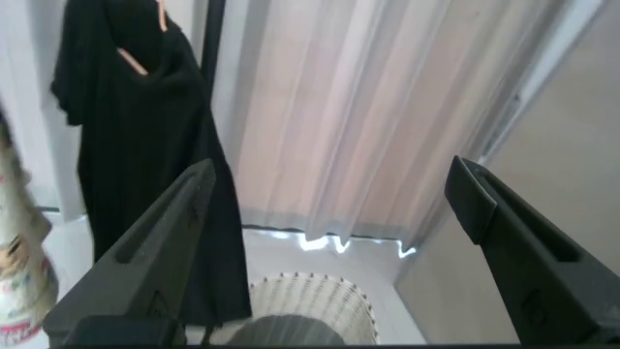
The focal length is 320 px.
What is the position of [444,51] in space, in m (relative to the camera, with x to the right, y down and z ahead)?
(0.541, -0.478, 1.222)

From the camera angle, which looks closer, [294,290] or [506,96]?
[294,290]

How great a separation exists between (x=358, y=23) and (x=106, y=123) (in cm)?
95.3

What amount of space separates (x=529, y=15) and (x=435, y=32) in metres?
0.365

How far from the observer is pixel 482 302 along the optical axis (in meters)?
1.070

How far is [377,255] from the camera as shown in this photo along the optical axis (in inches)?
64.29

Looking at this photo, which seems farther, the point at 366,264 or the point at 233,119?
the point at 366,264

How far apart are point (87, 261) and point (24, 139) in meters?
0.495

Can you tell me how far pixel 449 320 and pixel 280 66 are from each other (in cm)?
113.2

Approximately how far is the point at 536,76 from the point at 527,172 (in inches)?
16.30

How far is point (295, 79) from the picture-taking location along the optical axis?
3.846 ft

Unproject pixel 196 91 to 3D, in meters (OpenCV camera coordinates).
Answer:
(-0.112, -0.084, 0.322)

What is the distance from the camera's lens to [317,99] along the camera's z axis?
48.51 inches

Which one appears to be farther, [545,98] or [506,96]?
[506,96]

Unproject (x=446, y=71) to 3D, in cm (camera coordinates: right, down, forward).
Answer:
(57.0, -41.7, 126.9)

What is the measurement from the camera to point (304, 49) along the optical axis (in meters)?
1.117

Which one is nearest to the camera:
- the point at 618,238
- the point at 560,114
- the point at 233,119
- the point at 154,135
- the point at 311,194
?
the point at 154,135

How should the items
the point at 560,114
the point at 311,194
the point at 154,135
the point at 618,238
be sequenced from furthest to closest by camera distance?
the point at 311,194 > the point at 560,114 > the point at 618,238 > the point at 154,135

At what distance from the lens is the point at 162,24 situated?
349mm

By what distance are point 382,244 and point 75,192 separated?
144.0 centimetres

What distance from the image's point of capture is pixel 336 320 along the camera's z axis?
842 mm

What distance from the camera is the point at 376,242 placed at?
5.615 ft

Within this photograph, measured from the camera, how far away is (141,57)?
36.8cm
